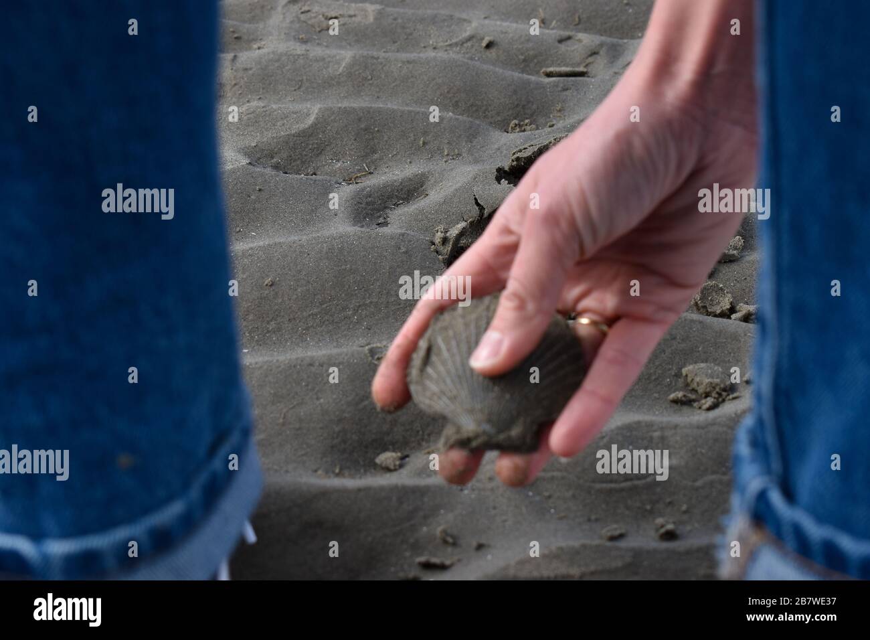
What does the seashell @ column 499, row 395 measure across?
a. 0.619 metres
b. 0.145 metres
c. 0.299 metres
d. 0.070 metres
d

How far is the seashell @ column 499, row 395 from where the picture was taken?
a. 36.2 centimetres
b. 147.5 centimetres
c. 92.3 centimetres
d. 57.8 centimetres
d

